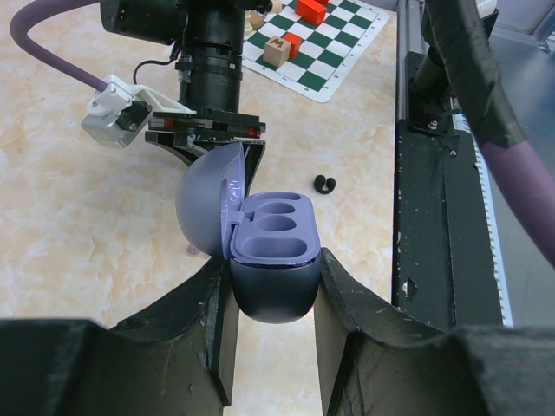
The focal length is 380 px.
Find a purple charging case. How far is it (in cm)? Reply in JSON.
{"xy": [254, 230], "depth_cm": 11.6}
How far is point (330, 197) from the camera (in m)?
0.457
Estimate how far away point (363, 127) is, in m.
0.536
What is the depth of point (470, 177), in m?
0.507
